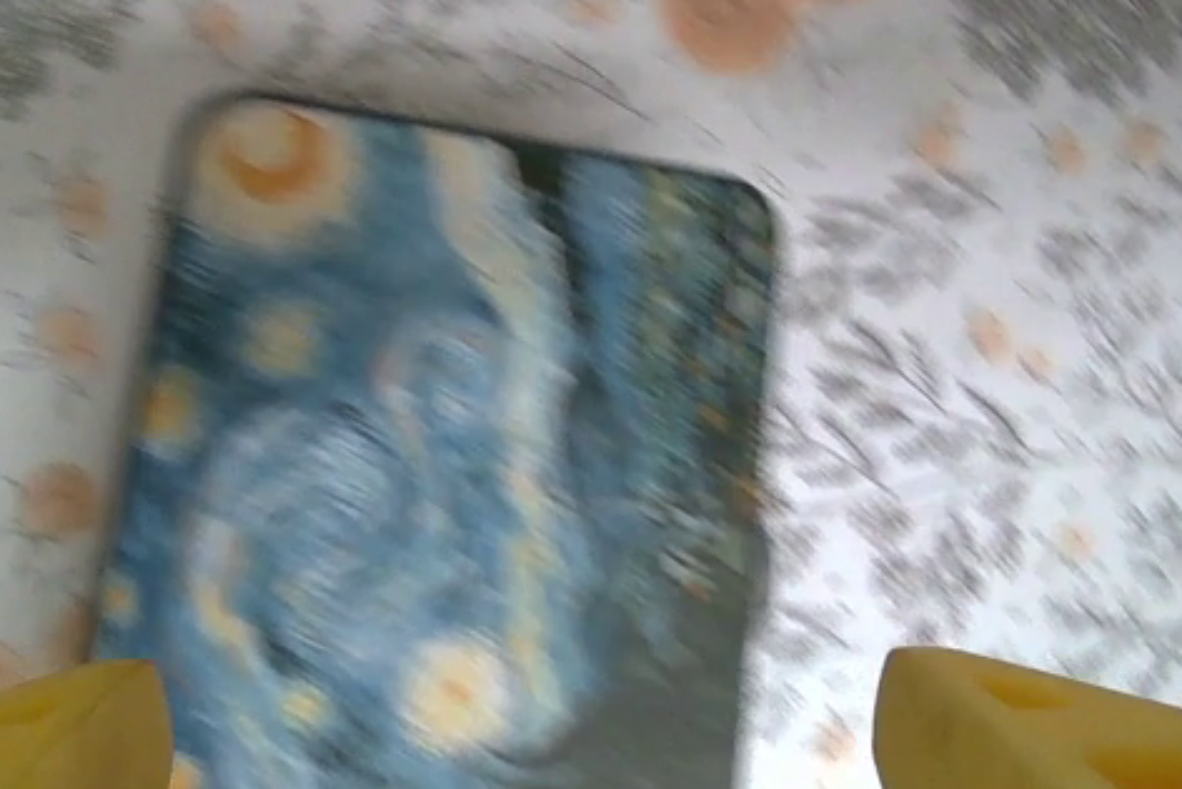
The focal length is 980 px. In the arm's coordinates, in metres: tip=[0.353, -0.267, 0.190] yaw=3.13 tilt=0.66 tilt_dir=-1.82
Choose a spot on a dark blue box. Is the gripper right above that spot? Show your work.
Dark blue box: at (447, 539)
Where the gripper would land: (429, 610)
Gap right in the picture ≈ 0.004 m
Gap up in the picture ≈ 0.013 m
Picture right, in the arm's axes = (cos(yaw), sin(yaw)) = (cos(3.13), sin(3.13)) = (-1.000, 0.012)
Picture up, in the arm's axes = (-sin(yaw), cos(yaw)) = (-0.012, -1.000)
Move = gap right × picture right + gap up × picture up = 0.004 × (-1.000, 0.012) + 0.013 × (-0.012, -1.000) = (-0.004, -0.013) m
New position = tip + move = (0.353, -0.267) + (-0.004, -0.013) = (0.349, -0.280) m
Length of the move = √((-0.004)² + (-0.013)²) = 0.014 m
Lined up (within 0.02 m)? 0.014 < 0.02, so yes
